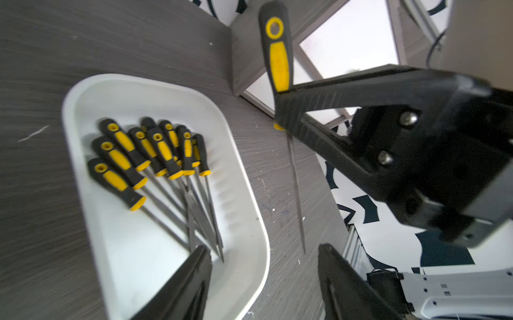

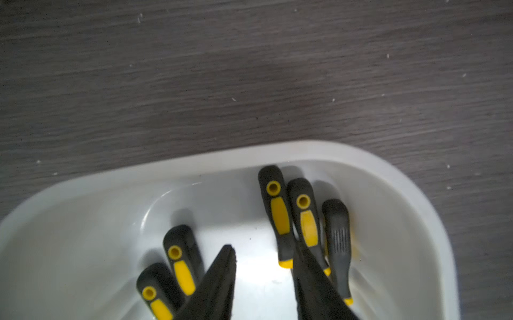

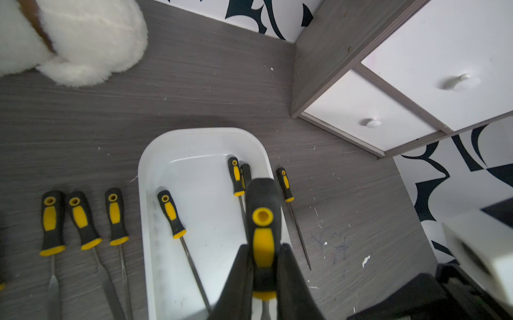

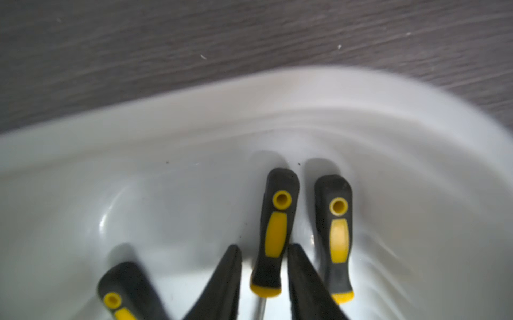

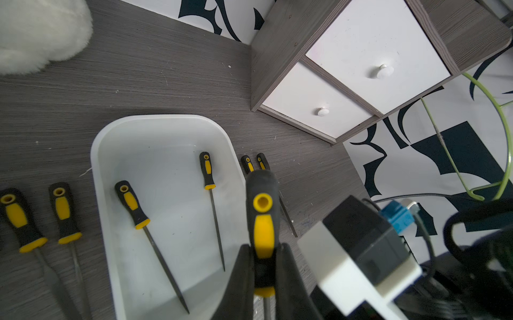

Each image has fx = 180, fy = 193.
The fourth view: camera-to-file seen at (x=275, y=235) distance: 8.2 cm.
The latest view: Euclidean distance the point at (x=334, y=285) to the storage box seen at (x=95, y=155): 23.2 cm.
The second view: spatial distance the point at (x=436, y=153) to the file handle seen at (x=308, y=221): 9.7 cm.
